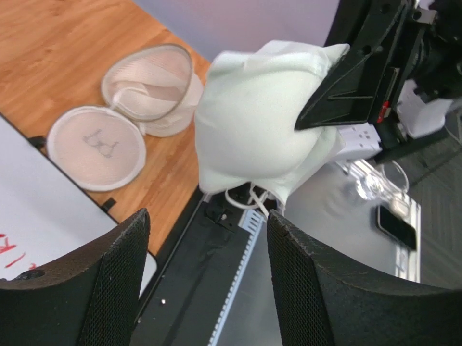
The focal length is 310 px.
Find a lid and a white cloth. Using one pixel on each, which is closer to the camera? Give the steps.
Lid: at (96, 149), depth ≈ 53.5 cm
White cloth: at (253, 149), depth ≈ 25.5 cm
Comparison: 25.5 < 53.5
Closer to the camera: white cloth
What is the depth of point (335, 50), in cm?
24.7
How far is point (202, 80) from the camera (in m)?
0.721
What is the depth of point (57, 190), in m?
0.435
